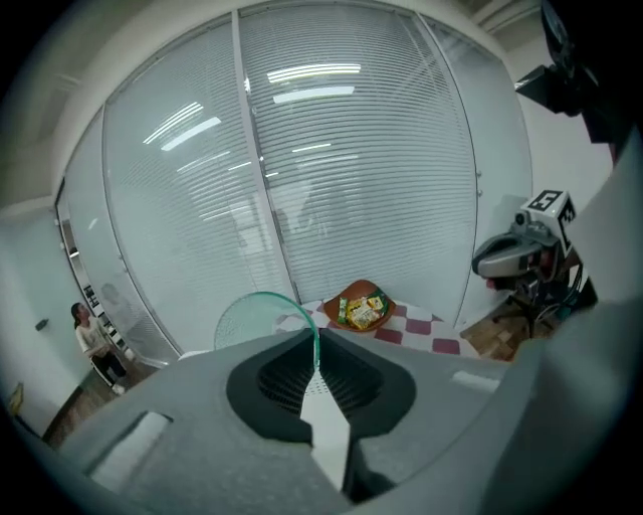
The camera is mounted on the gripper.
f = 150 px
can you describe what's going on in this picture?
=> it's a wide fisheye view of a room with big glass panels and closed blinds, seen from a gripper holding a clear, green-rimmed object. a brown basket of colorful packets sits on a red and white checkered cloth. there's a person over on the left and another device with a black and white marker on the right.
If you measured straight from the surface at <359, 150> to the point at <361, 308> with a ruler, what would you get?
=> My estimate is 61.2 centimetres.
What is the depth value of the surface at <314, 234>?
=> It's 63.6 centimetres away.
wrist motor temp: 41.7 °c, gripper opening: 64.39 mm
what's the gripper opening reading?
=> 64.39 mm
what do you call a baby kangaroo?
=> a joey
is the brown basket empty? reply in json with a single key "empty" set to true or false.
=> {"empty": false}
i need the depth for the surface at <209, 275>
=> It's 65.3 centimetres away.
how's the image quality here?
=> it's a bit soft, with strong fisheye distortion and dark corners.
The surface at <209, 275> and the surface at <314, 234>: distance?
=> Around 56.1 centimetres.
